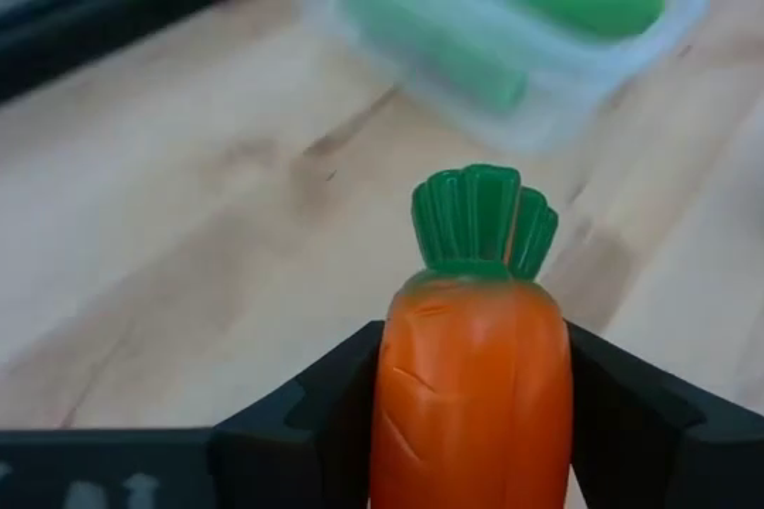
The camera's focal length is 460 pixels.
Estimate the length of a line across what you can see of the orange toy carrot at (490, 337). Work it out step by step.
Physical size: about 3.2 cm
Edge pixels: (384, 335), (567, 340)
Size in pixels = sqrt((567 - 384)^2 + (340 - 335)^2) = 183 px
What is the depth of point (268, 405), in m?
0.066
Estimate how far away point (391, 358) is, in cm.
7.8
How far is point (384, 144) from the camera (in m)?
0.190
